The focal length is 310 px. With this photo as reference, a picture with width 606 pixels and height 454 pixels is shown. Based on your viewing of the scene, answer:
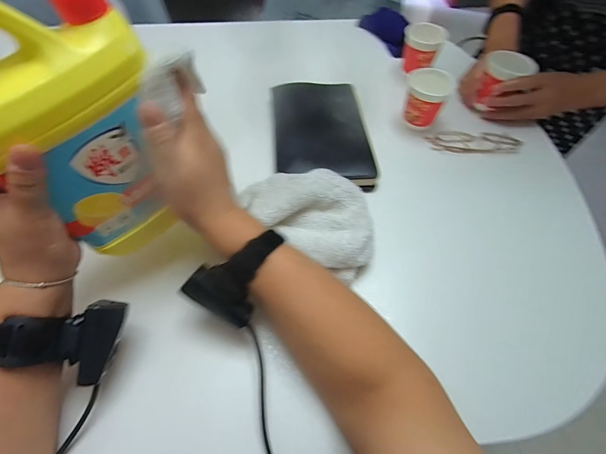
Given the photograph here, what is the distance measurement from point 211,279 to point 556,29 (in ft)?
2.988

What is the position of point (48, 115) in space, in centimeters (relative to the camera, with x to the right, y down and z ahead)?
(-17.1, -7.6, 20.9)

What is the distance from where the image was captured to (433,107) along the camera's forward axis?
0.479 metres

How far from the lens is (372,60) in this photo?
2.169 feet

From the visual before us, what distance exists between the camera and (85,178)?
248mm

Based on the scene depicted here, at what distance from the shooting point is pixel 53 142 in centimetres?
21.6

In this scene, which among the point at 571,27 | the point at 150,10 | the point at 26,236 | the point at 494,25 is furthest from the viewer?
the point at 150,10

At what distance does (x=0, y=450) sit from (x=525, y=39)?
3.717ft

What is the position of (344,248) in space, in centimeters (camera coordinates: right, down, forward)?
(4.6, 2.4, 33.8)

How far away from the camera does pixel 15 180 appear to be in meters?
0.210

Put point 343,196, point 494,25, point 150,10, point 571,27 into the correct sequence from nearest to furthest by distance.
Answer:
1. point 343,196
2. point 494,25
3. point 571,27
4. point 150,10

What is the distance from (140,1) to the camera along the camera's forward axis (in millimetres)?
843

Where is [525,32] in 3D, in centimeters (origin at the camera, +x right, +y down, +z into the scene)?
(57.0, -49.8, 79.2)

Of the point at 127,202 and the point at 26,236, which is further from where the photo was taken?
the point at 127,202

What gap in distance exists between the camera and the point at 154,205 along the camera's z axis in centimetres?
30.5

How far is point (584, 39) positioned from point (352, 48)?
51.1 cm

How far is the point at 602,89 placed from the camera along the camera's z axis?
0.488 meters

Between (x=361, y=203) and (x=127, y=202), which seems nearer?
(x=127, y=202)

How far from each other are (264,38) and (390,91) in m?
0.323

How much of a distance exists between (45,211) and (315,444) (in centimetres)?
30.0

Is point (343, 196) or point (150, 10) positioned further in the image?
point (150, 10)

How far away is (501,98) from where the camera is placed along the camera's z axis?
19.88 inches

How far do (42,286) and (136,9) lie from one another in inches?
36.19
